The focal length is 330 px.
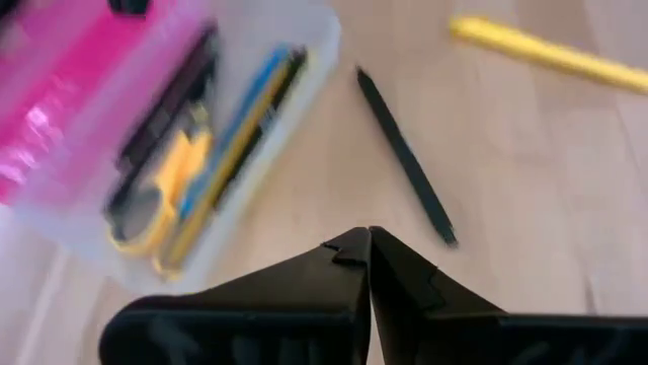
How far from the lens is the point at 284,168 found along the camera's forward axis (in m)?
0.225

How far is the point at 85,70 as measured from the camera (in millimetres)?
288

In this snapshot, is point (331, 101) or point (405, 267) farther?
point (331, 101)

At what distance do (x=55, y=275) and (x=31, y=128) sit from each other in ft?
0.448

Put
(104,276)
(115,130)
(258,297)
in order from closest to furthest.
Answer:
(258,297) → (104,276) → (115,130)

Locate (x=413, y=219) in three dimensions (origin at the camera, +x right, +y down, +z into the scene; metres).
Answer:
(0.053, 0.020, 0.200)

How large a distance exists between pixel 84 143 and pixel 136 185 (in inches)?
1.86

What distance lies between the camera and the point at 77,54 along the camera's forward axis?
297 millimetres

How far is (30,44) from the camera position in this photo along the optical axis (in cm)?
28.5

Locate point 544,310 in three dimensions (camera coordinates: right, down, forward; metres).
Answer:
(0.115, 0.066, 0.171)

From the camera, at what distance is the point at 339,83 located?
248 mm

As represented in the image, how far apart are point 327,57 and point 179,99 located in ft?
0.375

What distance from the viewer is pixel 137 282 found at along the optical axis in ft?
0.651

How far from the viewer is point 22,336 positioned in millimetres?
203

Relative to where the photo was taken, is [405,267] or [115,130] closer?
[405,267]

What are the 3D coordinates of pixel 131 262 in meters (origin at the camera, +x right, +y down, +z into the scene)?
(-0.122, 0.048, 0.203)

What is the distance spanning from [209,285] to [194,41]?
19.5 centimetres

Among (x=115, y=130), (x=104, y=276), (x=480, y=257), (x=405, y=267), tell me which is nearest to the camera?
(x=405, y=267)

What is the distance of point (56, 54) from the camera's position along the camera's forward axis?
0.970ft

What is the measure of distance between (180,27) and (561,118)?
284 mm

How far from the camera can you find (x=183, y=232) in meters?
0.196

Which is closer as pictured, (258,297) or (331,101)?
(258,297)

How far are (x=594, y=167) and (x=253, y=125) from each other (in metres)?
0.218
